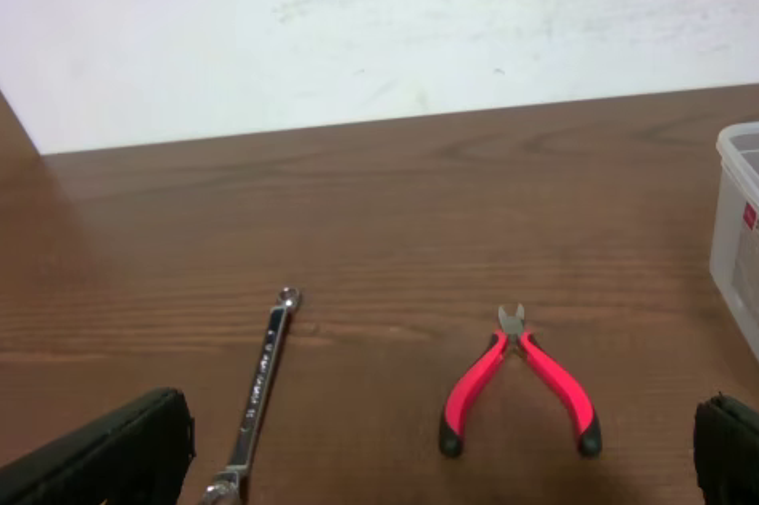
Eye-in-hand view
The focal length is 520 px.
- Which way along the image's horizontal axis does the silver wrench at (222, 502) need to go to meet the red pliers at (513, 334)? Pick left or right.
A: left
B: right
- B
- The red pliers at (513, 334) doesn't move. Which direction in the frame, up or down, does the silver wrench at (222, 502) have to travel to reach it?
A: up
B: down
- A
